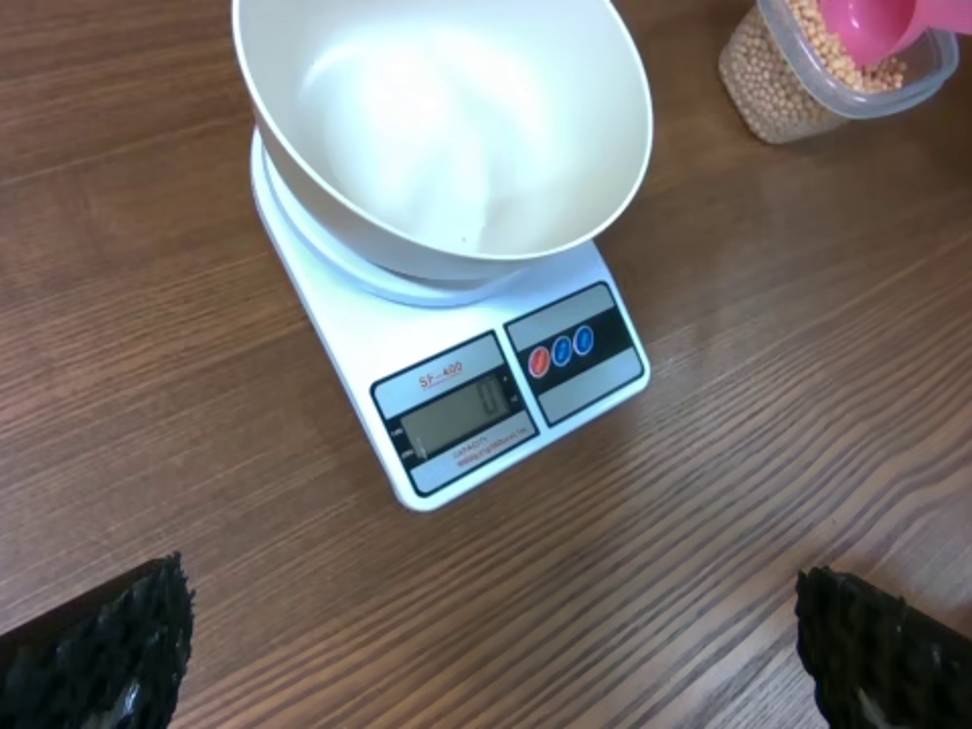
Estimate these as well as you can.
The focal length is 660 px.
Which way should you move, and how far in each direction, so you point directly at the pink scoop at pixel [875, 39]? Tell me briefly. Roughly 0.222 m to the right and 0.077 m up.
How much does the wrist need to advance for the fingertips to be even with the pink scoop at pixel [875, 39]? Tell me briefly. 0.371 m or so.
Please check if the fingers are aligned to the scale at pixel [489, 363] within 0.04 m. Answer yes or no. No.
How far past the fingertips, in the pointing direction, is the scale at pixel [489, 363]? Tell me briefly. 0.208 m or so.
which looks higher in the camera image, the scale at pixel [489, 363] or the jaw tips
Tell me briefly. The scale at pixel [489, 363] is higher in the camera image.
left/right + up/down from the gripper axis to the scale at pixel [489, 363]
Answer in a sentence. To line the gripper up with the scale at pixel [489, 363] in its own frame, it should move 0.009 m to the left and 0.063 m down.
